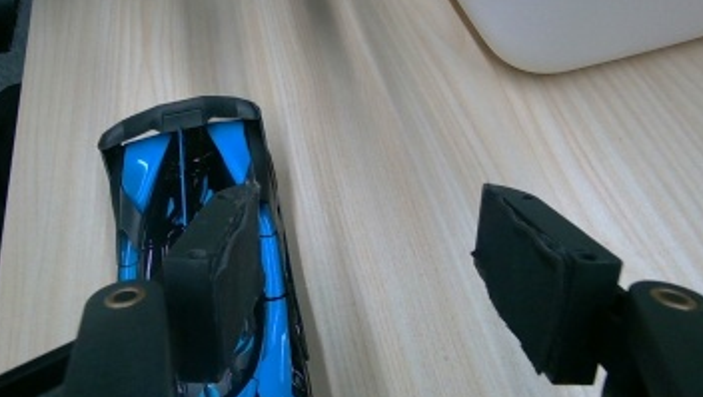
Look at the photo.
How much distance separates the camera from point [0, 116] (centimeters)? Tell me briefly.
From the lens, point [0, 116] is about 30.3 centimetres away.
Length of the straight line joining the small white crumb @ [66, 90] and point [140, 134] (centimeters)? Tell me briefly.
This photo doesn't show any small white crumb.
distance from camera to point [44, 26] (centimeters)? Tell me briefly.
The depth at point [44, 26] is 24.5 centimetres.
